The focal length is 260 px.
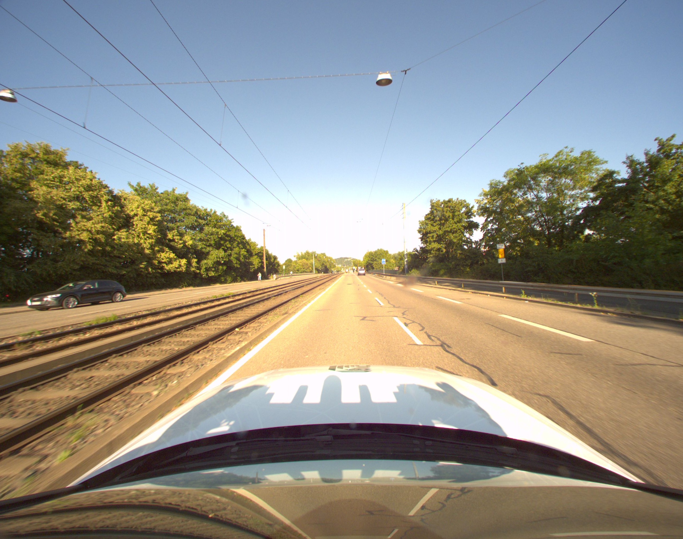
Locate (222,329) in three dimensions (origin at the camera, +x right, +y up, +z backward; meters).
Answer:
(-3.40, -1.68, -7.04)

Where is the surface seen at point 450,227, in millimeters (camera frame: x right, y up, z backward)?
(12457, 4764, -30622)

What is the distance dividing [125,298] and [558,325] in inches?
956

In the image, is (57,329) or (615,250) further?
(615,250)

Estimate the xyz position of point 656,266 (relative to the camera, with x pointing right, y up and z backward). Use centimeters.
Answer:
(1366, 8, -1127)

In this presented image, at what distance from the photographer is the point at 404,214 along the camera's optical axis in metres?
44.7

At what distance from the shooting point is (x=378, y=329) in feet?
21.3

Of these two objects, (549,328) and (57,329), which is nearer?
(549,328)

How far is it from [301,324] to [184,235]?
35.1 meters

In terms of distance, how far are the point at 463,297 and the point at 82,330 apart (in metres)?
14.8

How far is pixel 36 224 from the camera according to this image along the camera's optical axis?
59.7ft

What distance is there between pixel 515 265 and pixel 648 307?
36.5 ft

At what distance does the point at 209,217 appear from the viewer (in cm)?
4414

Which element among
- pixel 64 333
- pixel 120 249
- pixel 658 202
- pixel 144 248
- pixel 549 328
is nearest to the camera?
pixel 549 328

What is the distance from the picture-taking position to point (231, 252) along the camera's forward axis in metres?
42.9

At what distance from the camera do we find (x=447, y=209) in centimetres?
3173

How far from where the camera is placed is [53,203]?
19.9 meters

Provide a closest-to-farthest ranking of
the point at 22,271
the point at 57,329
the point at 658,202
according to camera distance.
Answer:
the point at 57,329 < the point at 658,202 < the point at 22,271

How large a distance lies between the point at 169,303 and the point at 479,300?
1619cm

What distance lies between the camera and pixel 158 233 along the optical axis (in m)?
30.3

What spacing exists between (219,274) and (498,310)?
129 feet

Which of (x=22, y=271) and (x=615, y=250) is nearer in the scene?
(x=615, y=250)

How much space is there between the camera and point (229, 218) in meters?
44.4
